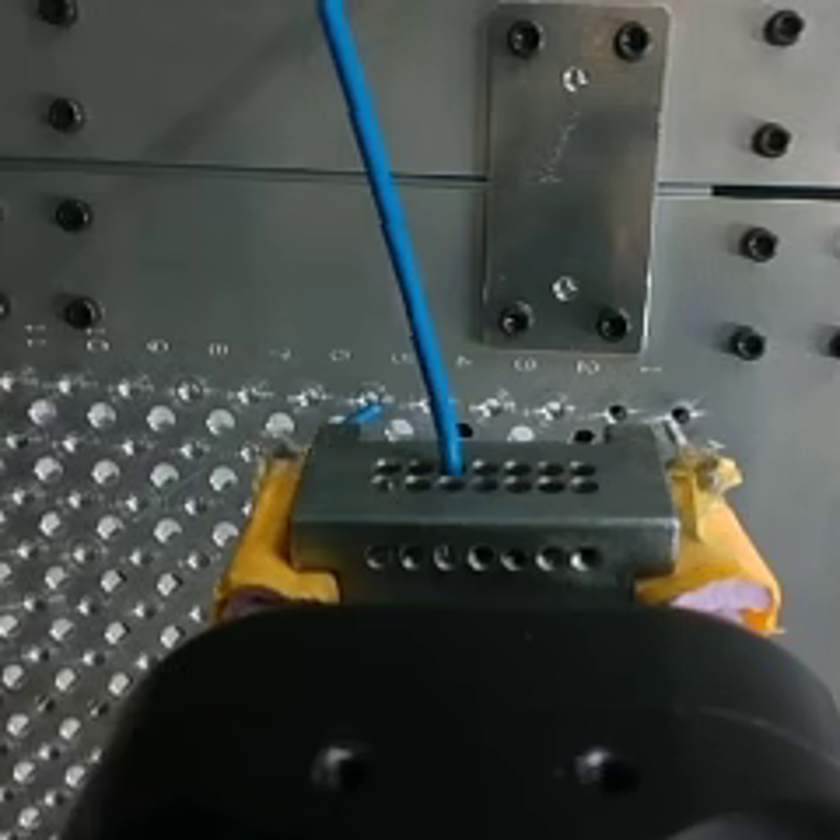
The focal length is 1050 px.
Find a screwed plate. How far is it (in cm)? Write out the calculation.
Position in the image: (575, 173)
Edge pixels: (484, 175), (655, 180)
Size in pixels = √((655 - 484)² + (180 - 175)²) = 171 px
True size ≈ 5.4 cm
Depth = focal length · true size / size in pixels = 1050 · 5.4 / 171 = 33.2 cm
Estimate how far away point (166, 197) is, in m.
0.335
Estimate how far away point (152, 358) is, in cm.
35.0
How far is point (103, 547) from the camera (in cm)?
37.2
